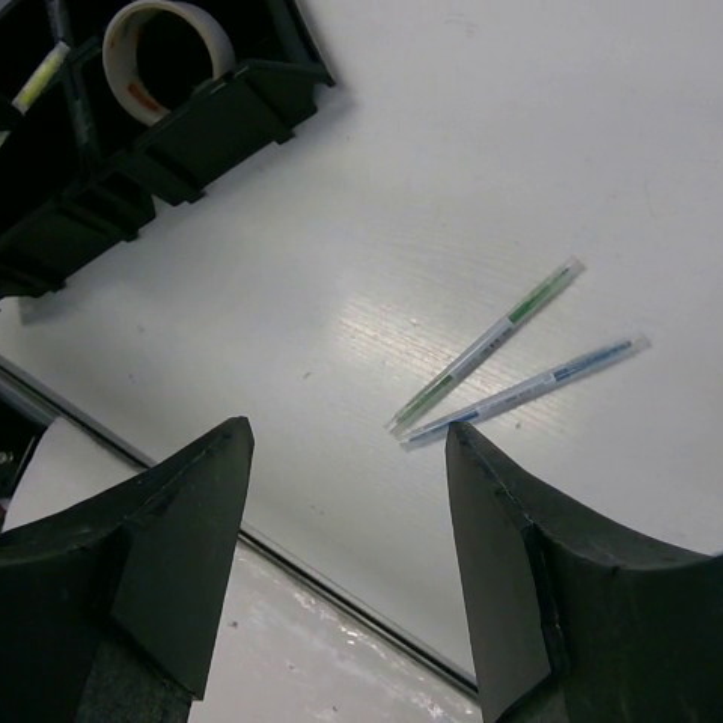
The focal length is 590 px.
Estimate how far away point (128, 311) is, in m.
0.488
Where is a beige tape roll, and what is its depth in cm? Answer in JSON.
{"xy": [119, 56], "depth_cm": 42.7}
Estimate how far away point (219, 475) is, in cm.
12.3
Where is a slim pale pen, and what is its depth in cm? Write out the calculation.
Location: (604, 357)
Opposite edges: (404, 445), (647, 337)
Apparent span = √((647 - 404)² + (445 - 337)²) = 266 px
Real span ≈ 15.2 cm
Depth = focal length × real span / apparent span = 590 × 15.2 / 266 = 33.7 cm
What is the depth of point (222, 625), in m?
0.389
